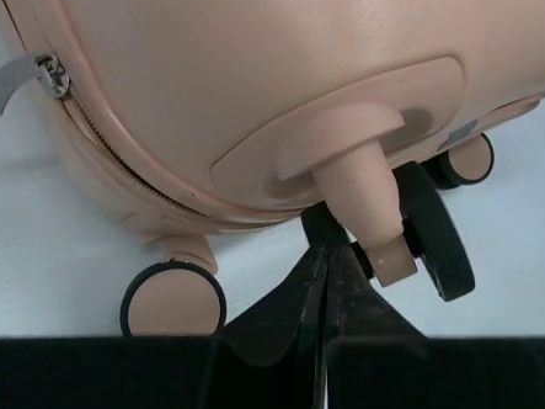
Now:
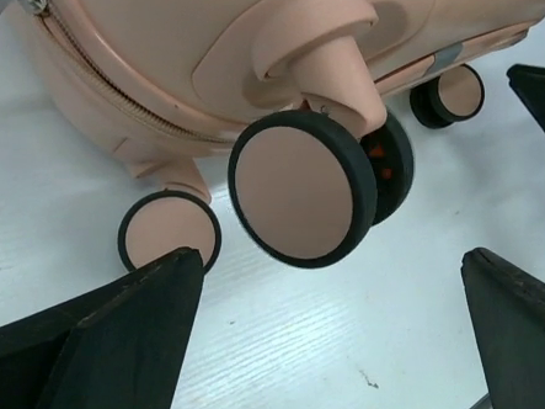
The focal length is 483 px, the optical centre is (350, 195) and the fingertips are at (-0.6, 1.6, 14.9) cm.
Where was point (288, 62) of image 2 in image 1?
[312, 167]
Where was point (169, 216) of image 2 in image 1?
[174, 288]
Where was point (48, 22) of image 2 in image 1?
[68, 105]
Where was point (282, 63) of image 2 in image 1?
[306, 169]
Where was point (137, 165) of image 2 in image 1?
[143, 235]
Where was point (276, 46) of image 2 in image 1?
[302, 155]
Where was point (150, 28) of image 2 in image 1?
[173, 125]
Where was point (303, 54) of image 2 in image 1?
[328, 162]
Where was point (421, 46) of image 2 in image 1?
[441, 134]
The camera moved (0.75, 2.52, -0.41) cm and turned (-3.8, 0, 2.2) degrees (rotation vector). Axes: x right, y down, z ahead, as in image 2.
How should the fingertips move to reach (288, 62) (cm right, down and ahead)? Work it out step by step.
In image 1: (312, 167)
Lens distortion: small
With the camera's turn undone = (312, 167) rotated by (3.8, 0, -2.2) degrees = (310, 136)
Disparity in y = 136 - 62 = 74 px
Pixels from centre = 136 - 195 = -59 px
Depth = (focal length × move down - pixels from centre × move ahead) / disparity = (483 × 2.52 - (-59) × (-0.41)) / 74 = (1217.16 - 24.19) / 74 = 1192.97 / 74 = 16.1 cm
Right of the camera = (x - centre x) × depth / focal length = (288 - 350) × 16.1 / 483 = -2.1 cm
Down from the camera = (y - centre y) × depth / focal length = (62 - 195) × 16.1 / 483 = -4.4 cm
Offset = (right, down, depth) - fingertips = (-2.1, -4.4, 16.1) - (-0.6, 1.6, 14.9) = (-1.5, -6.0, 1.2) cm
Between the fingers? no
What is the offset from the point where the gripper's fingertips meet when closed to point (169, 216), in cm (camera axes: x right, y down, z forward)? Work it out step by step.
In image 1: (174, 288)
Lens distortion: small
With the camera's turn undone = (174, 288) rotated by (3.8, 0, -2.2) degrees = (179, 262)
Disparity in y = 262 - 216 = 46 px
Pixels from centre = 262 - 195 = 67 px
Depth = (focal length × move down - pixels from centre × move ahead) / disparity = (483 × 2.52 - 67 × (-0.41)) / 46 = (1217.16 - (-27.47)) / 46 = 1244.63 / 46 = 27.1 cm
Right of the camera = (x - centre x) × depth / focal length = (169 - 350) × 27.1 / 483 = -10.2 cm
Down from the camera = (y - centre y) × depth / focal length = (216 - 195) × 27.1 / 483 = 1.2 cm
Offset = (right, down, depth) - fingertips = (-10.2, 1.2, 27.1) - (-0.6, 1.6, 14.9) = (-9.6, -0.4, 12.2) cm
Between the fingers? no
